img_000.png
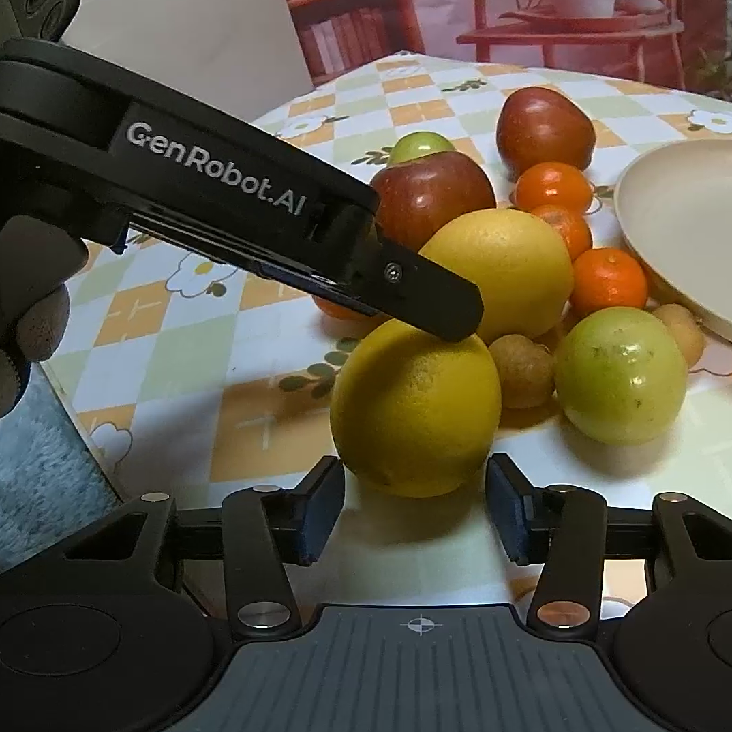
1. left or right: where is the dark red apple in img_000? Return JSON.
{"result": "right"}
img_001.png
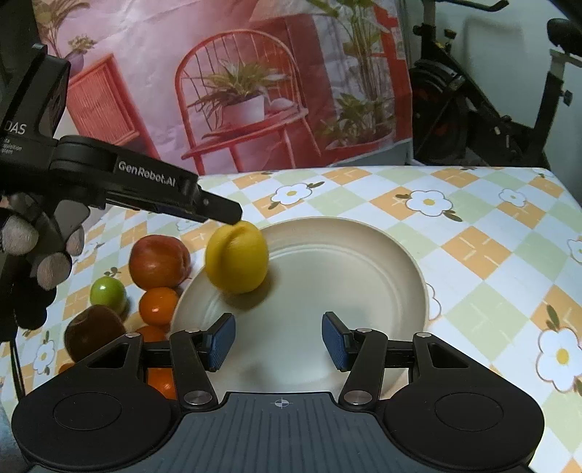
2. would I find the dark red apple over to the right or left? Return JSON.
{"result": "left"}
